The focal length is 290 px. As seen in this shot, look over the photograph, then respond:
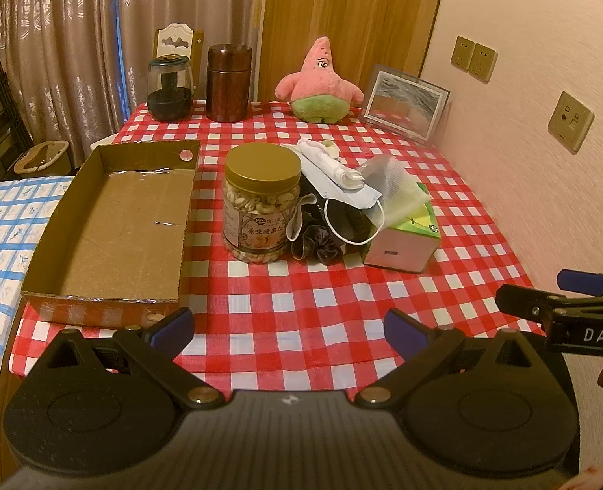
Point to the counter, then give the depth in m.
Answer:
(297,301), 0.364 m

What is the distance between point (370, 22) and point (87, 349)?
0.91m

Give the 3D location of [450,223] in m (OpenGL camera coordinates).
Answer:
(0.287, 0.039, -0.513)

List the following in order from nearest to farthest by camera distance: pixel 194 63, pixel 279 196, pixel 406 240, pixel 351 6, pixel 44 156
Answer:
pixel 279 196, pixel 406 240, pixel 351 6, pixel 194 63, pixel 44 156

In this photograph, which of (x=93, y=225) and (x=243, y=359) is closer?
(x=243, y=359)

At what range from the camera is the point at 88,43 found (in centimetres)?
102.8

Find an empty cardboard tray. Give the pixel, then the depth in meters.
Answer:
(116,226), 0.392 meters

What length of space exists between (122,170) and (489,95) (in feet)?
2.66

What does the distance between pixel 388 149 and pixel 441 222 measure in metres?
0.26

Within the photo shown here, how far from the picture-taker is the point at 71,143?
4.689 feet

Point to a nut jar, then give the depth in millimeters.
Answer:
(260, 203), 331 millimeters

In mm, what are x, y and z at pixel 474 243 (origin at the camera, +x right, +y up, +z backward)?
(325, 1, -484)

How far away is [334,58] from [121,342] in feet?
2.84

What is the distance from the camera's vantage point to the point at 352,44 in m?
0.69

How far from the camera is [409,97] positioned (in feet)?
2.21

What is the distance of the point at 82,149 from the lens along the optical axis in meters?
1.52

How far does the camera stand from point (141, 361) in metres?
0.07

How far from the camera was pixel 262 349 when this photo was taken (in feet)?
1.02

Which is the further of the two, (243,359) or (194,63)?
(194,63)

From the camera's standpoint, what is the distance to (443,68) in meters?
0.65
